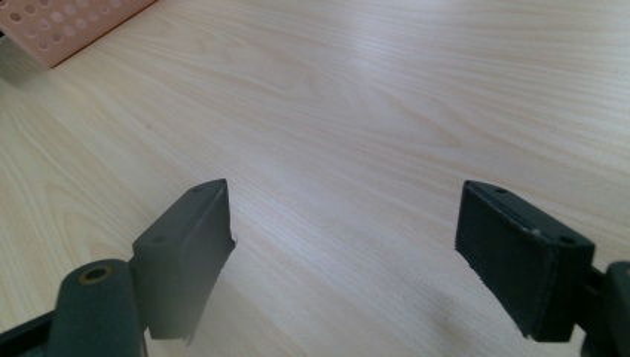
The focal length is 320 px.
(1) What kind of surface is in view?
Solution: It is a smooth, light-coloured surface with a wood-grain pattern.
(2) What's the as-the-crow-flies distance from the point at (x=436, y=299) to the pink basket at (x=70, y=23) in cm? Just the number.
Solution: 44.0
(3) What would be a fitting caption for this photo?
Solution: An open gripper over a mostly bare wooden tabletop.
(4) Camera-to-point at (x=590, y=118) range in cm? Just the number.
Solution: 17.1
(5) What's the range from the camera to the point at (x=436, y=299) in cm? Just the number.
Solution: 13.6
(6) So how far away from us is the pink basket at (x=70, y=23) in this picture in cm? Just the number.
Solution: 34.9
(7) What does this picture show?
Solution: Two dark gripper jaws are spread apart above a pale wood-grain surface, with part of a pink, perforated basket-like object in the top-left corner.
